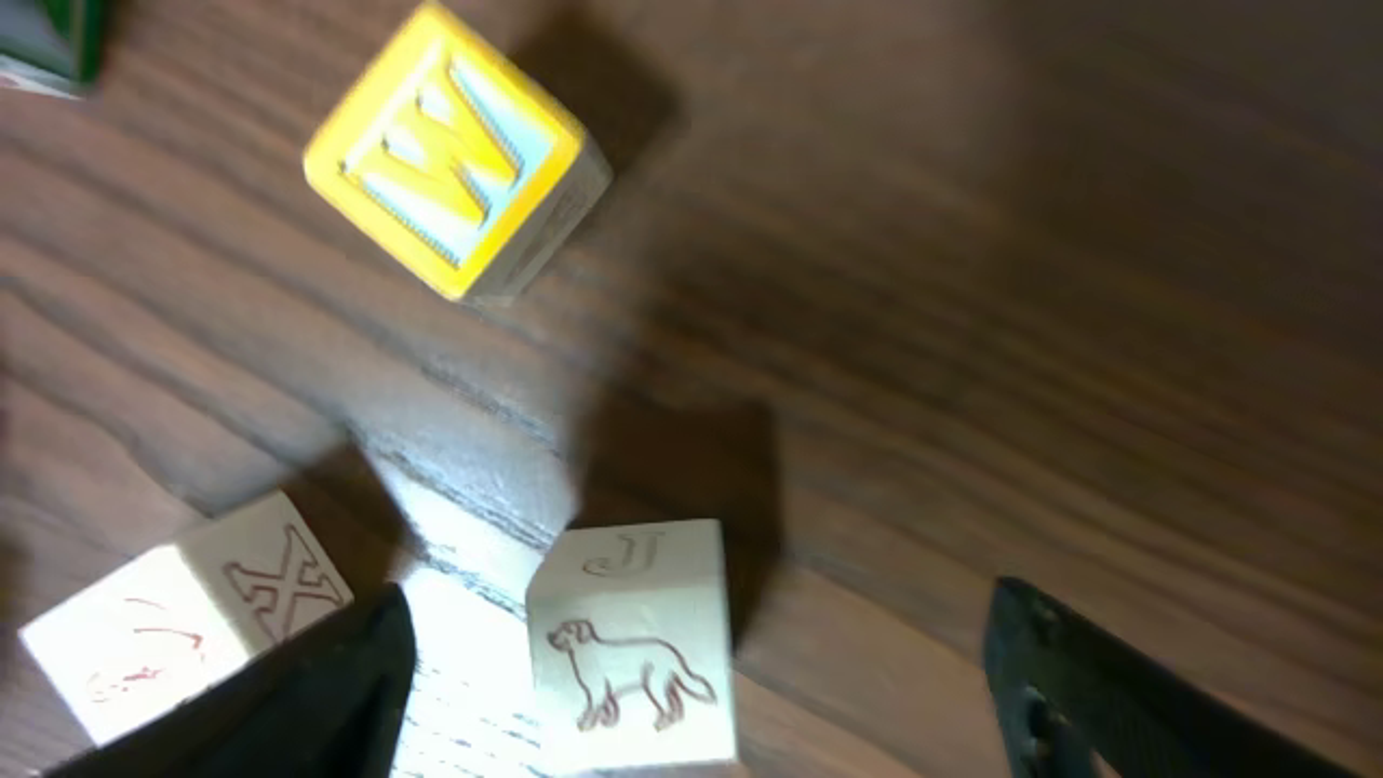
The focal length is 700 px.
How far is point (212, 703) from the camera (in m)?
0.063
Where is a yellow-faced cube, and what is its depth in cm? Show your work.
Pixel: (454, 161)
Endpoints: (387, 248), (527, 80)
Size in pixels = √((527 − 387)² + (248 − 80)²) = 219 px
Physical size ≈ 3.1 cm
Distance = focal length × physical size / size in pixels = 700 × 3.1 / 219 = 9.9 cm
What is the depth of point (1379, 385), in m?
0.128
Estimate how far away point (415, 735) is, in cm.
13.9
